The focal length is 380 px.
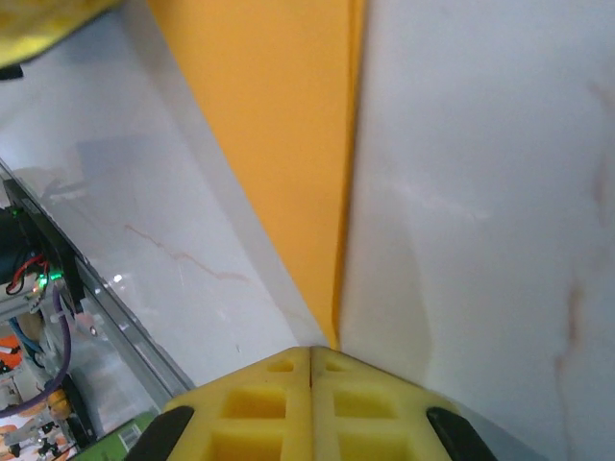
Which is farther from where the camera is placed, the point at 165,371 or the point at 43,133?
the point at 43,133

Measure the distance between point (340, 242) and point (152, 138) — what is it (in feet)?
0.27

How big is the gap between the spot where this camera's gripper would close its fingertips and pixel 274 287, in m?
0.02

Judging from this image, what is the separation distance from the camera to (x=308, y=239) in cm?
8.2

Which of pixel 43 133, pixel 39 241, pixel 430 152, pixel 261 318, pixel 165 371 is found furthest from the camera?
pixel 39 241

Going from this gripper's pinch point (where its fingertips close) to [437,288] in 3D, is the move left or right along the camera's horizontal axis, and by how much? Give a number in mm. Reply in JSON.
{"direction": "right", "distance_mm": 20}

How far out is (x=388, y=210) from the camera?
64 mm

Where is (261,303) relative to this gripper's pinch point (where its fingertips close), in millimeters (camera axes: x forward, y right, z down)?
(12, -14, -13)

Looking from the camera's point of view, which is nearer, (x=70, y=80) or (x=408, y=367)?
(x=408, y=367)

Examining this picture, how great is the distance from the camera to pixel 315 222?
78 millimetres

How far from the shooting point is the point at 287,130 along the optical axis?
0.07 metres

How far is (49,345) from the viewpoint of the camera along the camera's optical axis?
2.358 ft

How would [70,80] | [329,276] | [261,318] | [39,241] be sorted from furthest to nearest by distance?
1. [39,241]
2. [70,80]
3. [261,318]
4. [329,276]

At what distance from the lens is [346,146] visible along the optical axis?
6.6cm

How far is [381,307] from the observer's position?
7.3 cm

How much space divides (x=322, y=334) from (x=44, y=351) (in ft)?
2.83

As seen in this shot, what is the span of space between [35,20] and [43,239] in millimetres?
308

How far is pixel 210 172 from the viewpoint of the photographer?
10.3 cm

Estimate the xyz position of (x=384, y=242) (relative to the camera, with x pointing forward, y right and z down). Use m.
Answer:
(0.067, 0.014, 0.002)

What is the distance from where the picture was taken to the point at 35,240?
1.123 feet

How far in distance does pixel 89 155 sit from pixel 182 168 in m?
0.09

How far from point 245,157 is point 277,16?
0.03 meters

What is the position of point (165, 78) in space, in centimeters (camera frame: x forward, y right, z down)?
(10.4, -3.9, -4.2)

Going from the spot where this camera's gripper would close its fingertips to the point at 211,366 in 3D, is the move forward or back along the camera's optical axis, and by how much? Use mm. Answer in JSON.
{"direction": "forward", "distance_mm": 58}

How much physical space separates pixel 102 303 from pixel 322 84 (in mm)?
279

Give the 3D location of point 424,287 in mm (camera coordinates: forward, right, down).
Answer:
(64, 20, 10)

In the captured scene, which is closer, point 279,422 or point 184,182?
point 279,422
